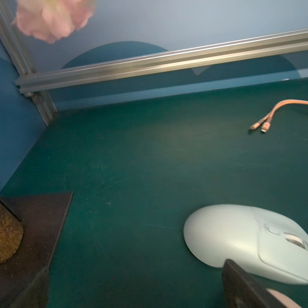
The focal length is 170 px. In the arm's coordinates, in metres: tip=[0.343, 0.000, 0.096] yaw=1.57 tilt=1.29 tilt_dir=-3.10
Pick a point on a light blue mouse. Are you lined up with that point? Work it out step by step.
Light blue mouse: pixel (248, 240)
Spot straight below the gripper: (147, 303)
Offset right in the picture ~ 0.093 m
Offset up in the picture ~ 0.034 m
Picture right, in the arm's axes = (cos(yaw), sin(yaw)) = (cos(1.57), sin(1.57)) = (0.001, 1.000)
Picture up, in the arm's axes = (-sin(yaw), cos(yaw)) = (-1.000, 0.001)
Move = offset right * picture right + offset up * picture up = 0.093 * (0.001, 1.000) + 0.034 * (-1.000, 0.001) = (-0.034, 0.093) m
New position = tip + move = (0.343, 0.000) + (-0.034, 0.093) = (0.309, 0.093) m
Distance to move = sqrt((-0.034)**2 + 0.093**2) = 0.099 m
Lined up (within 0.02 m)? 0.099 >= 0.02, so no
